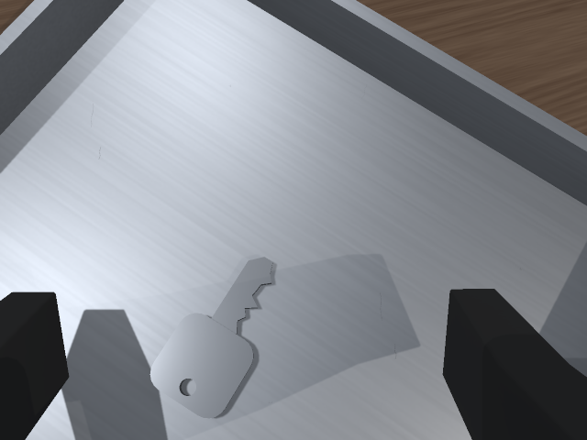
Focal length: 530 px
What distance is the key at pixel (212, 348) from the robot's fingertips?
about 0.018 metres
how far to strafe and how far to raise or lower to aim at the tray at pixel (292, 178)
right by 0.008 metres, up by 0.026 metres
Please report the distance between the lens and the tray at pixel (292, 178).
about 0.145 metres
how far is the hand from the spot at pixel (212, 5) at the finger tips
about 0.100 metres
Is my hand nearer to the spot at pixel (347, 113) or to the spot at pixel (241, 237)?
the spot at pixel (241, 237)
